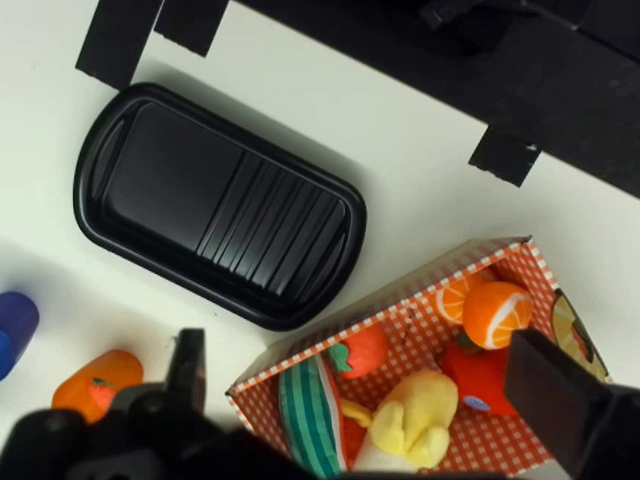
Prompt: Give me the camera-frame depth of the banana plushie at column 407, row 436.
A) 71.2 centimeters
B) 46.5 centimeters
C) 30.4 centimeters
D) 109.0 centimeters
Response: B) 46.5 centimeters

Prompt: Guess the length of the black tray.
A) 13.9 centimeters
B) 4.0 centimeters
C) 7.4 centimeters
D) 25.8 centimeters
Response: D) 25.8 centimeters

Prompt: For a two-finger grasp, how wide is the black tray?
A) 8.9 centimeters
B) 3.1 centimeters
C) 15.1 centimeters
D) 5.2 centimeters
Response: C) 15.1 centimeters

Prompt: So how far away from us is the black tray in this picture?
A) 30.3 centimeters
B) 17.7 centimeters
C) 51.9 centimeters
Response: C) 51.9 centimeters

